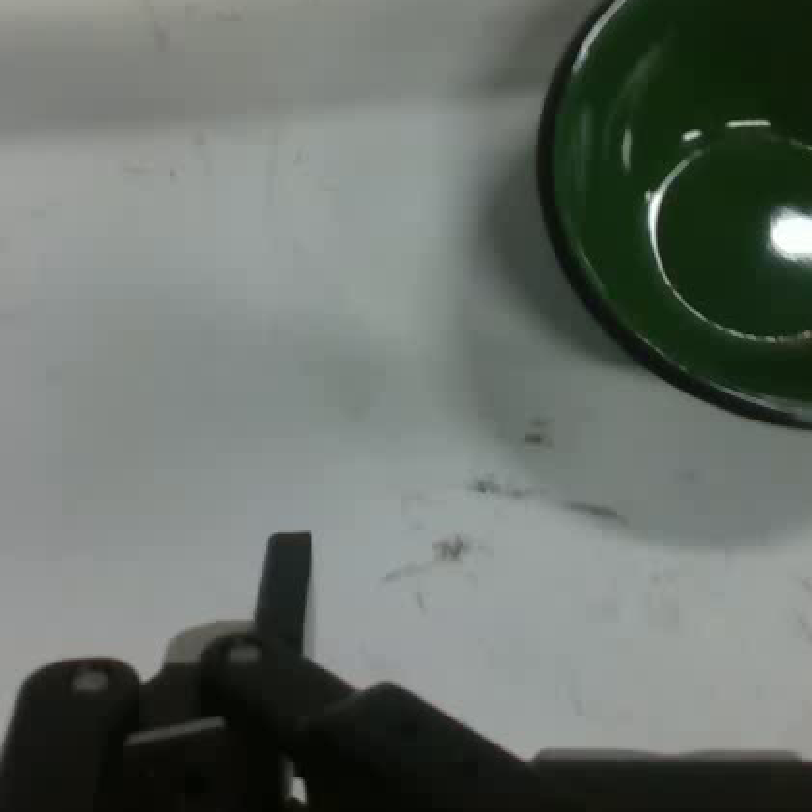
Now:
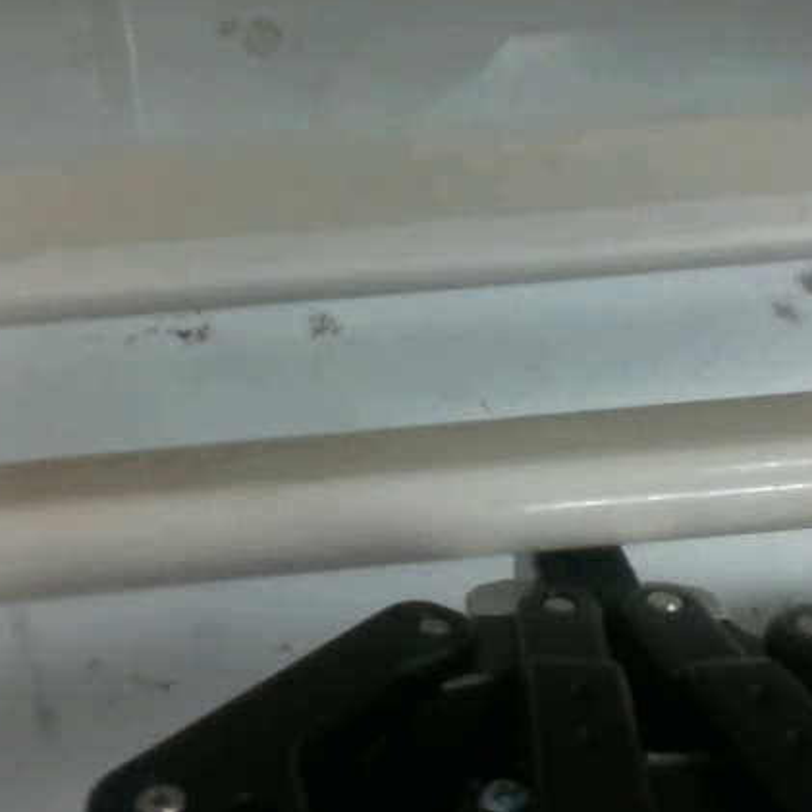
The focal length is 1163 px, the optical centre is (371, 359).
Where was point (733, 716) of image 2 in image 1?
on the gripper
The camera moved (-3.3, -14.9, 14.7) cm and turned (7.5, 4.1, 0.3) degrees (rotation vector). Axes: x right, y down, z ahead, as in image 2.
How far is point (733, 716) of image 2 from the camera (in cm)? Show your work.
Same point in image 1: it moves with the camera, so can't triangulate
Estimated depth ≈ 10.8 cm
